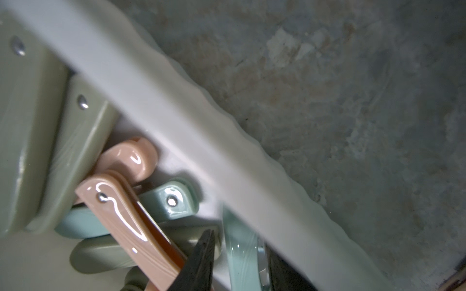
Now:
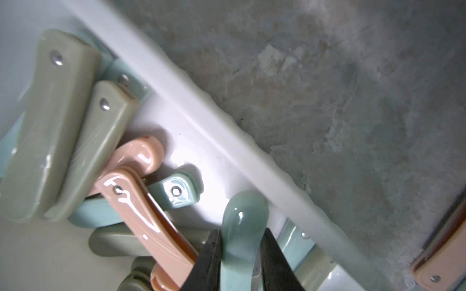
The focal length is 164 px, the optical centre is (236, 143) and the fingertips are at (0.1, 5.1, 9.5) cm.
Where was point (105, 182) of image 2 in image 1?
[87, 189]
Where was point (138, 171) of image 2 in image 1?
[127, 178]
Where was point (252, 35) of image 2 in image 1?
[260, 17]
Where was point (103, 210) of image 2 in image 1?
[91, 220]
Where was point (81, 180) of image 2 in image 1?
[63, 188]
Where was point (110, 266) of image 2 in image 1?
[100, 281]
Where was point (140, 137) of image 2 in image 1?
[129, 140]
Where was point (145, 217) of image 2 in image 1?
[133, 228]
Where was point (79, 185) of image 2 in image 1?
[61, 193]
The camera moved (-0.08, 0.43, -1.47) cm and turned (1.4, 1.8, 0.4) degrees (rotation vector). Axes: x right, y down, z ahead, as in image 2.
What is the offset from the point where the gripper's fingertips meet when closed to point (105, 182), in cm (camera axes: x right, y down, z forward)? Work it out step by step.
Same point in image 1: (87, 189)
Lens distortion: small
With the camera's turn undone = (87, 189) rotated by (-1.4, -1.8, -0.4) degrees = (77, 196)
Disparity in x = 77 − 105 = -28 px
Pixels from centre = 77 − 236 = -159 px
Depth = (focal length × move right − pixels from centre × move ahead) ÷ disparity = (164 × (-0.08) − (-159) × (-1.47)) ÷ (-28) = (-13.12 − 233.73) ÷ (-28) = -246.85 ÷ (-28) = 8.8 cm
Right of the camera = (x − centre x) × depth ÷ focal length = (105 − 236) × 8.8 ÷ 164 = -7.0 cm
Down from the camera = (y − centre y) × depth ÷ focal length = (182 − 143) × 8.8 ÷ 164 = 2.1 cm
Offset = (right, down, depth) − fingertips = (-7.0, 2.1, 8.8) − (0.1, 5.1, 9.5) = (-7.1, -3.0, -0.7) cm
Between the fingers? no
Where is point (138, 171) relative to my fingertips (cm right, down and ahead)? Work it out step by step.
Same point in image 1: (127, 178)
Lens distortion: small
With the camera's turn undone = (127, 178) rotated by (-1.4, -1.8, -0.4) degrees = (119, 184)
Disparity in x = 119 − 138 = -19 px
Pixels from centre = 119 − 236 = -117 px
Depth = (focal length × move right − pixels from centre × move ahead) ÷ disparity = (164 × (-0.08) − (-117) × (-1.47)) ÷ (-19) = (-13.12 − 171.99) ÷ (-19) = -185.11 ÷ (-19) = 9.7 cm
Right of the camera = (x − centre x) × depth ÷ focal length = (138 − 236) × 9.7 ÷ 164 = -5.8 cm
Down from the camera = (y − centre y) × depth ÷ focal length = (171 − 143) × 9.7 ÷ 164 = 1.7 cm
Offset = (right, down, depth) − fingertips = (-5.8, 1.7, 9.7) − (0.1, 5.1, 9.5) = (-5.9, -3.4, 0.2) cm
Between the fingers? no
